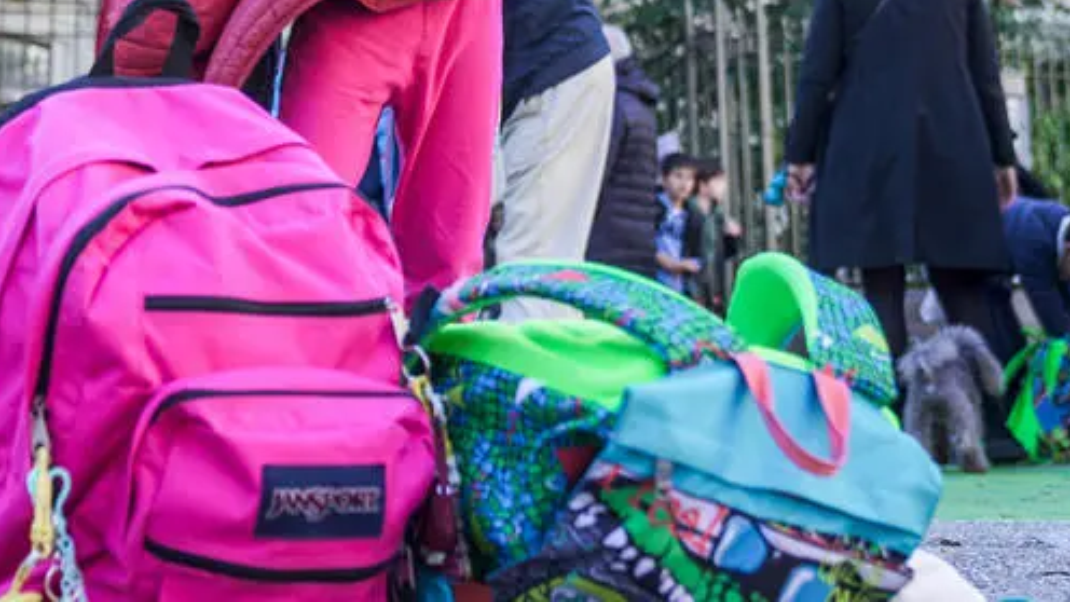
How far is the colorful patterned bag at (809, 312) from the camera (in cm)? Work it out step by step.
Endpoints: (726, 310), (898, 390)
Actual size: about 23.7 cm
Size in pixels = sqrt((898 - 726)^2 + (390 - 310)^2) = 190 px
Focal length: about 1510 px
Distance from the camera = focal length * actual size / size in pixels = 1510 * 23.7 / 190 = 188.4 cm
